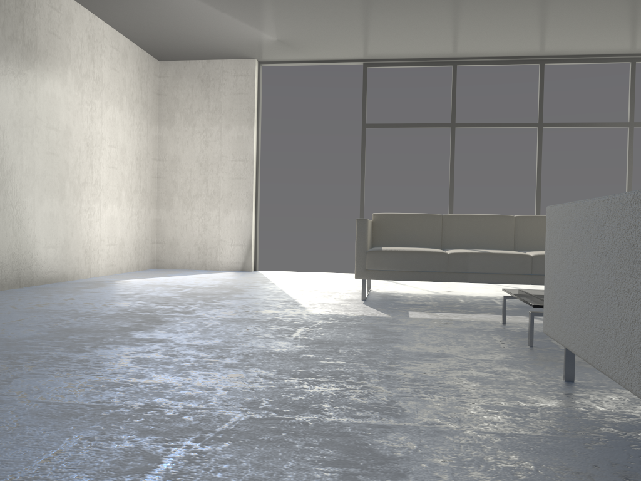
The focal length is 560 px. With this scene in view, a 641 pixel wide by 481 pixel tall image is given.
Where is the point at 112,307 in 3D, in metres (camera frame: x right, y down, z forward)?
(-1.26, 0.41, 3.37)

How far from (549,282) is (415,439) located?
0.82 m

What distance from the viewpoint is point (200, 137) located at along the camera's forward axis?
21.7 ft

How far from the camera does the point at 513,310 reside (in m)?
3.65

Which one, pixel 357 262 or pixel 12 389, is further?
pixel 357 262

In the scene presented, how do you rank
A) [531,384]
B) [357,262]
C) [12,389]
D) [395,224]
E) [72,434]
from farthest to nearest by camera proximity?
[395,224]
[357,262]
[531,384]
[12,389]
[72,434]

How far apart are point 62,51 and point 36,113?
69cm

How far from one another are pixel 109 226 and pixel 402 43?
3.59 meters

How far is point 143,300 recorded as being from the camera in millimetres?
3718

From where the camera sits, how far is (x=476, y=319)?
10.5 ft

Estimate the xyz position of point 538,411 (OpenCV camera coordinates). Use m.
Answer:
(0.61, 0.48, 1.55)

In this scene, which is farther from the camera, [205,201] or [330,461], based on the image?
[205,201]

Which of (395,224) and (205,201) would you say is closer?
(395,224)

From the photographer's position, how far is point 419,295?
4.38 m

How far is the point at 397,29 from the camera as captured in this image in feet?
17.9

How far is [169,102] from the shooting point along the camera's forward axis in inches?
263

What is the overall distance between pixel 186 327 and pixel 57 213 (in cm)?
265

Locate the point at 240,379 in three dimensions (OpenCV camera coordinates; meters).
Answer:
(-0.26, 0.45, 1.81)

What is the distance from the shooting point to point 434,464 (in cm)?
118

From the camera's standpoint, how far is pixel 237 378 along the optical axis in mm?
1826

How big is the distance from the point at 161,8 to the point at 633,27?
4445 mm

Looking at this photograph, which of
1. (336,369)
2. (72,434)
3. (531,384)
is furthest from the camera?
(336,369)

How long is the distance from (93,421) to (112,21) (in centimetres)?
501
